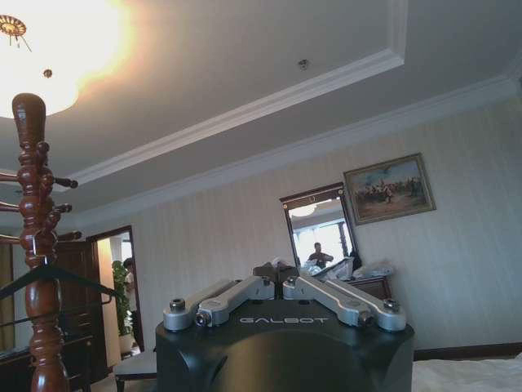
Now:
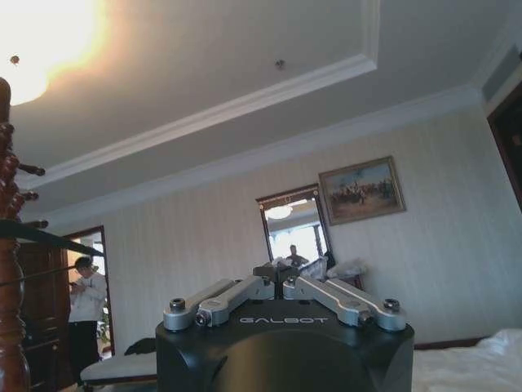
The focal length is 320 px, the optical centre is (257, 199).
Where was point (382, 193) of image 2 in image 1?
[410, 192]
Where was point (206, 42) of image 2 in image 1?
[229, 45]
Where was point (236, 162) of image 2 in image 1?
[260, 162]
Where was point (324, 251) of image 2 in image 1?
[349, 251]
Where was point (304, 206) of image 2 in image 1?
[329, 204]
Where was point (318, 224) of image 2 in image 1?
[344, 221]
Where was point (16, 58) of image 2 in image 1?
[49, 72]
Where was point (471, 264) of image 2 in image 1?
[507, 265]
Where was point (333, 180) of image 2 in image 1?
[358, 178]
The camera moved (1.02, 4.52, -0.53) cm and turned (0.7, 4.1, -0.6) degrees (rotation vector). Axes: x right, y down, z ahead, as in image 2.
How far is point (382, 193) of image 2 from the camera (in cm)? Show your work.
Match in image 1: (410, 192)
Lens distortion: small
Without the rotation = (410, 192) rotated by (-0.7, -4.1, 0.6) degrees = (383, 198)
Parallax in y = 198 − 193 = 5 px, too small to triangulate
Estimated depth ≈ 342.6 cm
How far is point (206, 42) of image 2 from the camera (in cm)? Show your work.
Match in image 1: (229, 45)
Lens distortion: small
Without the rotation = (229, 45) rotated by (-0.7, -4.1, 0.6) degrees = (208, 48)
Parallax in y = 48 − 42 = 6 px, too small to triangulate
Estimated depth ≈ 216.4 cm
